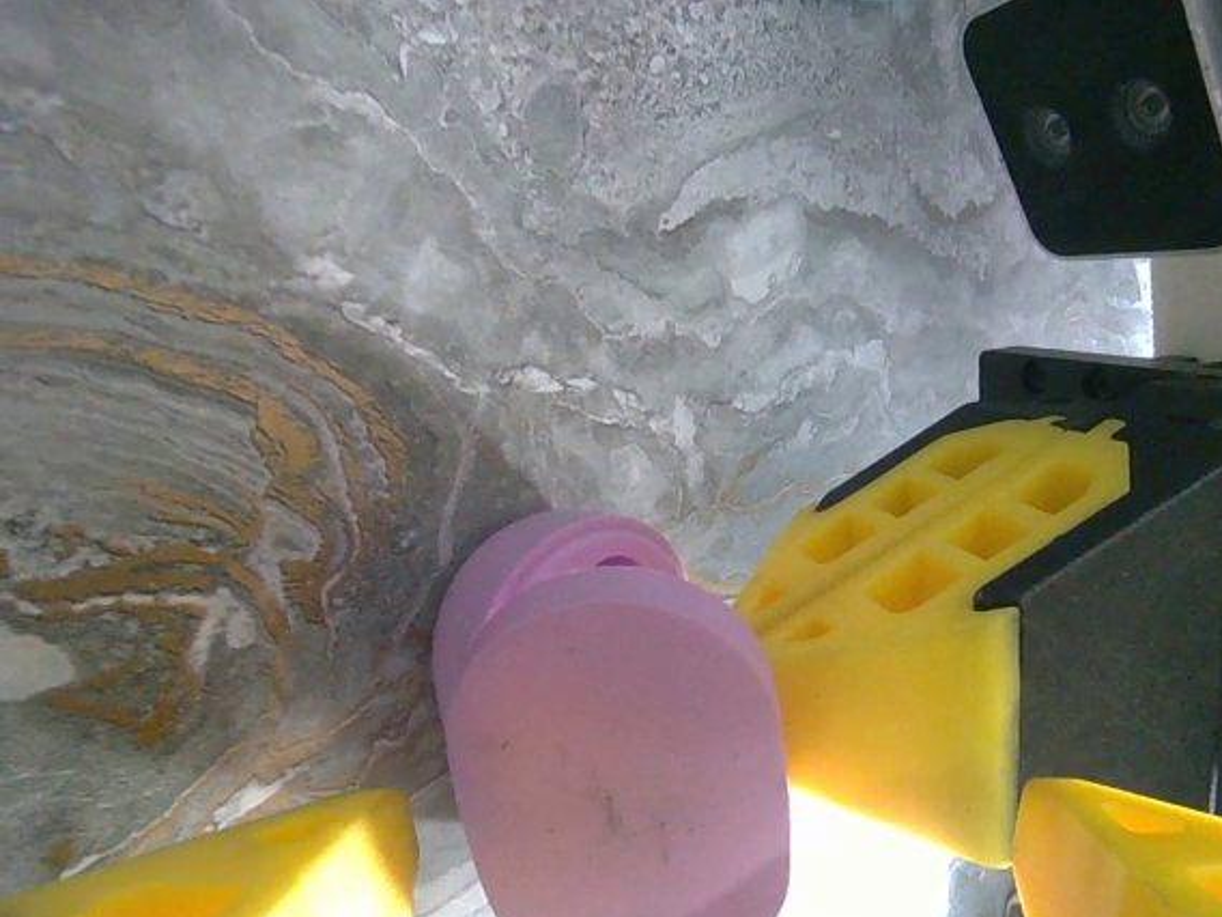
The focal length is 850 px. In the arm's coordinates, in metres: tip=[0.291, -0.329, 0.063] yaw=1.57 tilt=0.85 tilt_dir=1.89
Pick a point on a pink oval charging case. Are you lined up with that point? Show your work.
Pink oval charging case: at (614, 773)
Going straight down, the gripper lands at: (673, 811)
Gap right in the image ≈ -0.004 m
Gap up in the image ≈ 0.004 m
Image right, in the arm's axes = (cos(yaw), sin(yaw)) = (cos(1.57), sin(1.57)) = (0.001, 1.000)
Image up, in the arm's axes = (-sin(yaw), cos(yaw)) = (-1.000, 0.001)
Move = gap right × image right + gap up × image up = -0.004 × (0.001, 1.000) + 0.004 × (-1.000, 0.001) = (-0.004, -0.004) m
Goal = tip + move = (0.291, -0.329) + (-0.004, -0.004) = (0.287, -0.333) m
Distance to move = √((-0.004)² + (-0.004)²) = 0.006 m
Lined up (within 0.02 m)? 0.006 < 0.02, so yes
